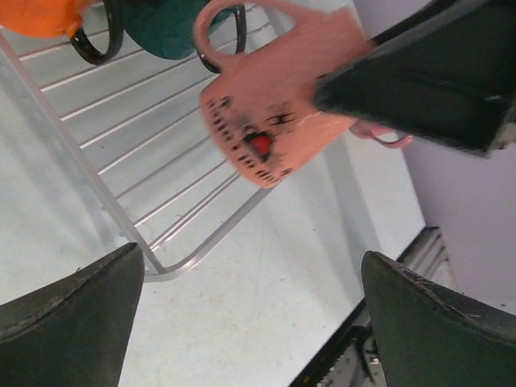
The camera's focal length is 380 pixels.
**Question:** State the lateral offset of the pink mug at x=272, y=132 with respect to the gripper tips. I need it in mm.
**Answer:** 11 mm right.

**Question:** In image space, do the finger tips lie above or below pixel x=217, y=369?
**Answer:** Above.

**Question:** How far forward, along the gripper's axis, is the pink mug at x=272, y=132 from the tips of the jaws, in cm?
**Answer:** About 7.0 cm.

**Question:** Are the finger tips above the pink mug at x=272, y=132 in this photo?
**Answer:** No.

